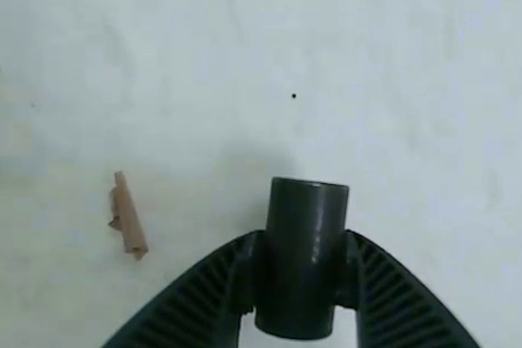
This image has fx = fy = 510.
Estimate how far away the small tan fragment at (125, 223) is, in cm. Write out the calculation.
Physical size: about 1.9 cm
Endpoints: (113, 188), (137, 259)
Size in pixels = sqrt((137 - 113)^2 + (259 - 188)^2) = 75 px
Distance from the camera = focal length * physical size / size in pixels = 510 * 1.9 / 75 = 12.9 cm
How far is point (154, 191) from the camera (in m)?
0.131
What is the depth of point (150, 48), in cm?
12.6
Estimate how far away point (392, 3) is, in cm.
13.0
